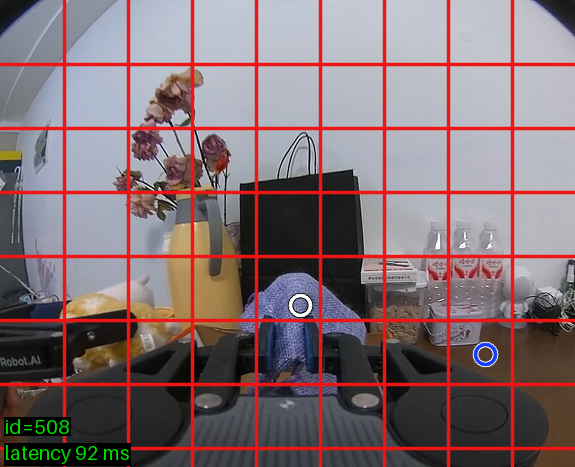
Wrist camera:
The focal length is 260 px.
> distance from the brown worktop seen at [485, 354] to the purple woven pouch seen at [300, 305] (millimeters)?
428 mm
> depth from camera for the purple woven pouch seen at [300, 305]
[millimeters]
148 mm
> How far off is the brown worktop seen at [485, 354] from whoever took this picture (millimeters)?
357 mm
